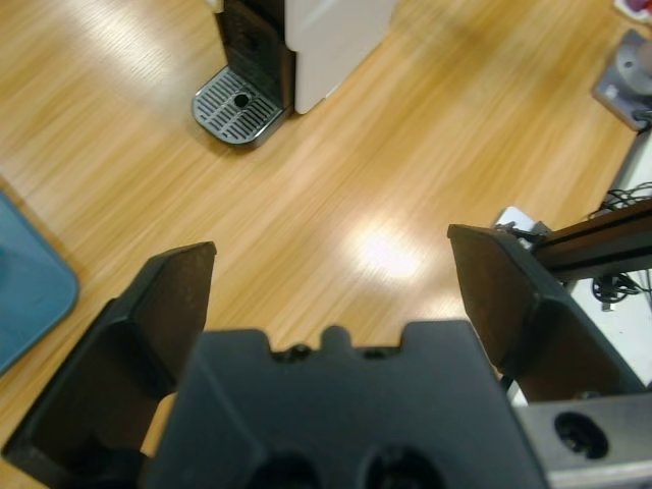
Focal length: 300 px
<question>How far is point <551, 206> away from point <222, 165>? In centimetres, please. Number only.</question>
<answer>42.5</answer>
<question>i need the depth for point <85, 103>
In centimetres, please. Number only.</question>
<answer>33.6</answer>
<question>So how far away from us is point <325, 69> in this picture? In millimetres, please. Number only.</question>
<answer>330</answer>
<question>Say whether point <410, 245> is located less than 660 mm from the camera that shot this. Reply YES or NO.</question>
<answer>YES</answer>
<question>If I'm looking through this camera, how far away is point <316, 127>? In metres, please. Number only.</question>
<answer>0.374</answer>
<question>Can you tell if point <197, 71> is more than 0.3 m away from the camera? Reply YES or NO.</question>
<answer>YES</answer>
